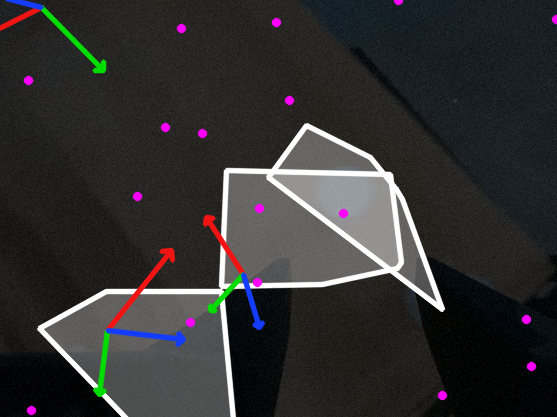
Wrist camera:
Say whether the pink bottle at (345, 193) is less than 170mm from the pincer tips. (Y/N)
Y

